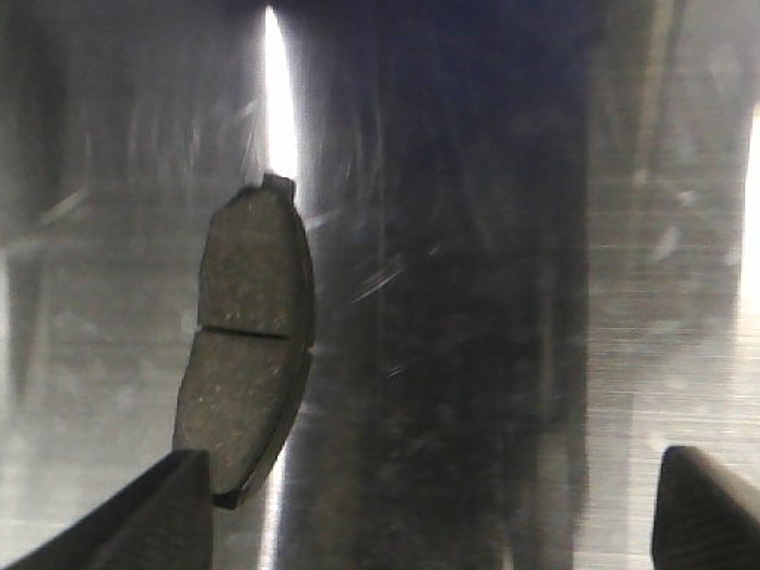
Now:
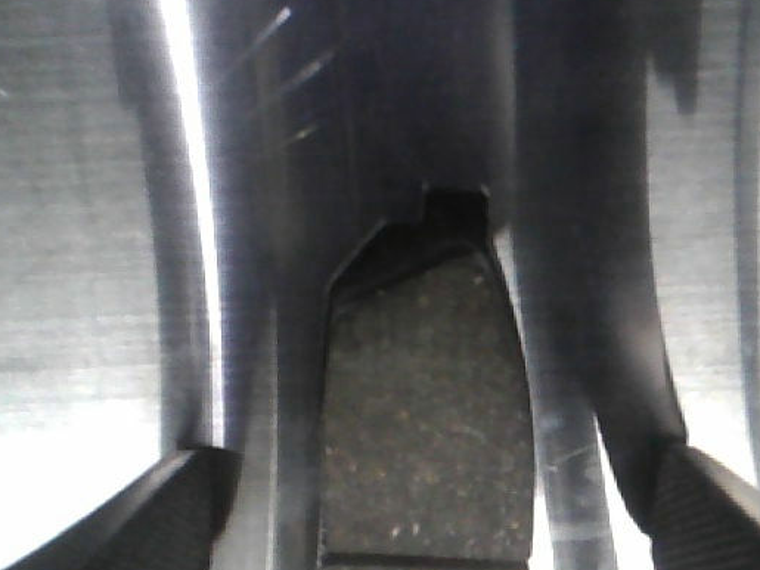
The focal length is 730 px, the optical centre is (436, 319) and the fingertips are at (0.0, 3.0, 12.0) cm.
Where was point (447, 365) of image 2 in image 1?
[258, 236]
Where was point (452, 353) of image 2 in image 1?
[260, 231]
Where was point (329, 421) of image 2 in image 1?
[206, 259]
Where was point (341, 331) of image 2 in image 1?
[216, 219]
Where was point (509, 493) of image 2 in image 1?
[281, 299]
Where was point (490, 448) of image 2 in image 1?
[273, 276]
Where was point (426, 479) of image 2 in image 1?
[244, 289]
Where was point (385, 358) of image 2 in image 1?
[232, 232]
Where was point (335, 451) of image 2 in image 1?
[206, 274]
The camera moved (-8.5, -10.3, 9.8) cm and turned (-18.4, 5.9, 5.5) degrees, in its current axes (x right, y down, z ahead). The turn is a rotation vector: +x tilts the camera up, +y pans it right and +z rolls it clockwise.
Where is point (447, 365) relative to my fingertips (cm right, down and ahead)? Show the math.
In image 1: (258, 236)
Lens distortion: small
Without the rotation = (258, 236) rotated by (18.4, -5.9, -5.5) degrees = (134, -2)
Disparity in y = -2 - 365 = -367 px
Pixels from centre = -2 - 319 = -321 px
Depth = (focal length × move down - pixels from centre × move ahead) / disparity = (730 × (-10.3) - (-321) × 9.8) / (-367) = (-7519 - (-3145.8)) / (-367) = -4373.2 / (-367) = 11.9 cm
Right of the camera = (x - centre x) × depth / focal length = (447 - 436) × 11.9 / 730 = 0.2 cm
Down from the camera = (y - centre y) × depth / focal length = (365 - 319) × 11.9 / 730 = 0.7 cm
Offset = (right, down, depth) - fingertips = (0.2, 0.7, 11.9) - (0.0, 3.0, 12.0) = (0.2, -2.3, -0.1) cm
Would closing now pinch that exact spot? no
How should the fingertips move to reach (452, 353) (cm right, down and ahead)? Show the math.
In image 1: (260, 231)
Lens distortion: small
Without the rotation = (260, 231) rotated by (18.4, -5.9, -5.5) degrees = (135, -9)
Disparity in y = -9 - 353 = -362 px
Pixels from centre = -9 - 319 = -328 px
Depth = (focal length × move down - pixels from centre × move ahead) / disparity = (730 × (-10.3) - (-328) × 9.8) / (-362) = (-7519 - (-3214.4)) / (-362) = -4304.6 / (-362) = 11.9 cm
Right of the camera = (x - centre x) × depth / focal length = (452 - 436) × 11.9 / 730 = 0.3 cm
Down from the camera = (y - centre y) × depth / focal length = (353 - 319) × 11.9 / 730 = 0.6 cm
Offset = (right, down, depth) - fingertips = (0.3, 0.6, 11.9) - (0.0, 3.0, 12.0) = (0.3, -2.4, -0.1) cm
Would closing now pinch that exact spot? no
